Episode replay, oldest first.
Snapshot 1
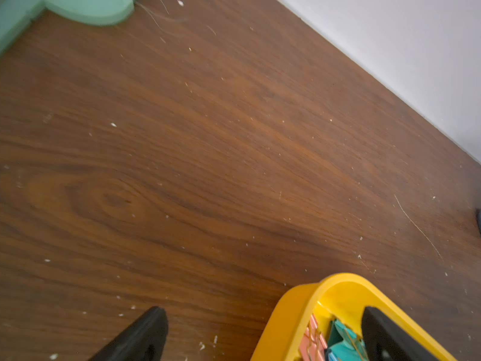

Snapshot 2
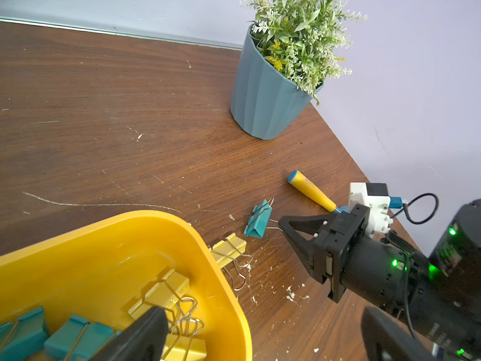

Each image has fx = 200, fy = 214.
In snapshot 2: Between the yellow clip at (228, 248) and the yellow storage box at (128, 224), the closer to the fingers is the yellow storage box.
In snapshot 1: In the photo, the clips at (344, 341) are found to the right of the gripper.
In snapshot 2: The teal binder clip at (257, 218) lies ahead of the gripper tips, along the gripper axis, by 18.1 centimeters.
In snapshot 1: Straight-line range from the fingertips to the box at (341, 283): 10.3 centimeters.
